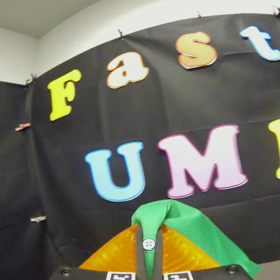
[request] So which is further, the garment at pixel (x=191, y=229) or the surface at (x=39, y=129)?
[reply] the surface at (x=39, y=129)
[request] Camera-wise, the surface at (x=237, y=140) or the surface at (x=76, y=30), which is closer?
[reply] the surface at (x=237, y=140)
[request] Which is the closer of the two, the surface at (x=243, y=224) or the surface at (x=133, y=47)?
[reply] the surface at (x=243, y=224)
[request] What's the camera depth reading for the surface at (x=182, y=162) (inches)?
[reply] around 30.7 in
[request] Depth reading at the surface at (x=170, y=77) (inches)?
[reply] around 33.3 in
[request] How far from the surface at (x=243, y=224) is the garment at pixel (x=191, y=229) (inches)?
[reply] around 29.6 in
